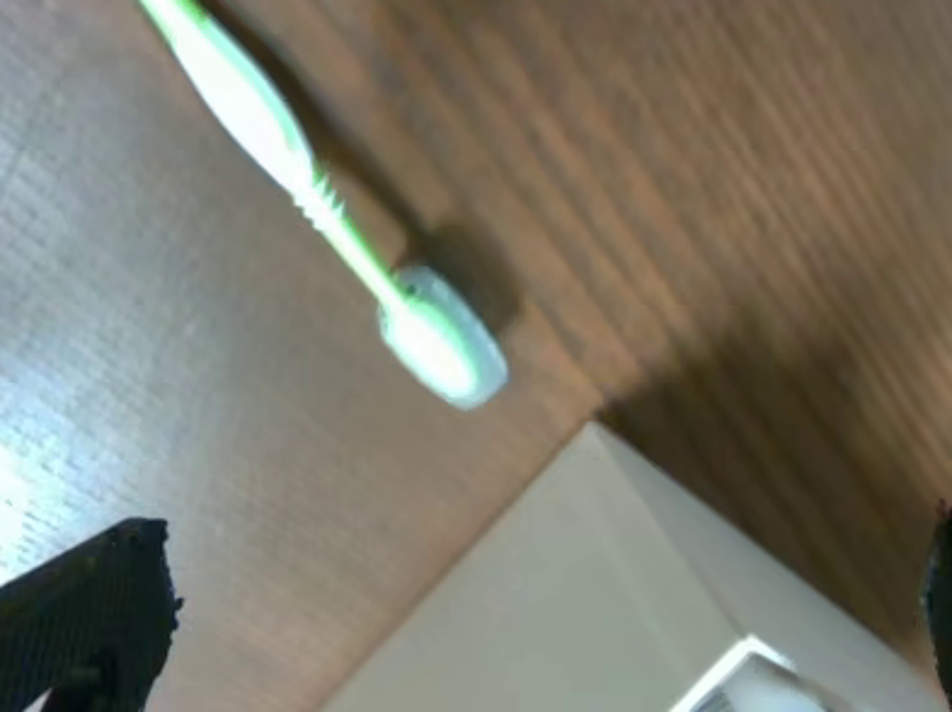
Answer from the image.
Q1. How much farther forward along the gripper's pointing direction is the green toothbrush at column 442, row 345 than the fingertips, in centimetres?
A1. Something like 9.7 cm.

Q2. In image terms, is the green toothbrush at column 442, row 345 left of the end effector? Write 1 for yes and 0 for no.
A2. 1

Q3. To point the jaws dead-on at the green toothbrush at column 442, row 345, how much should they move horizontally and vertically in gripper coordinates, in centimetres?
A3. The gripper should go 2.1 cm to the left and 2.9 cm down.

